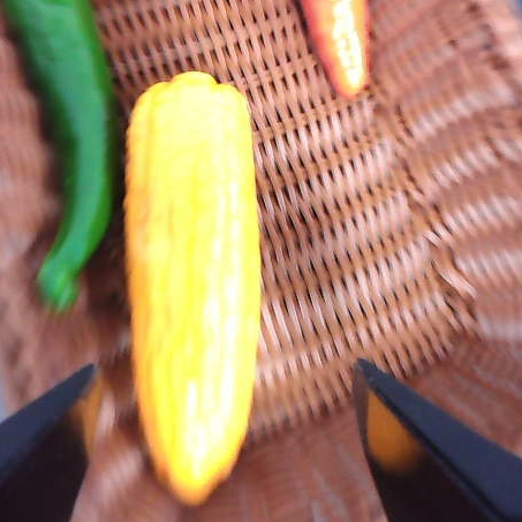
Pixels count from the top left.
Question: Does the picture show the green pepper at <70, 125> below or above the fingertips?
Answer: Above

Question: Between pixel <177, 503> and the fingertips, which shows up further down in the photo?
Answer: Pixel <177, 503>

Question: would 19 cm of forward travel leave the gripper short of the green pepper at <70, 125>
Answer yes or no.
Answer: No

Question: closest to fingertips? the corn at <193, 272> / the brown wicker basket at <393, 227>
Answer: The corn

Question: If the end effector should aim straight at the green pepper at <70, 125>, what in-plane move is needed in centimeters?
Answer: Left 6.0 cm, then up 4.6 cm

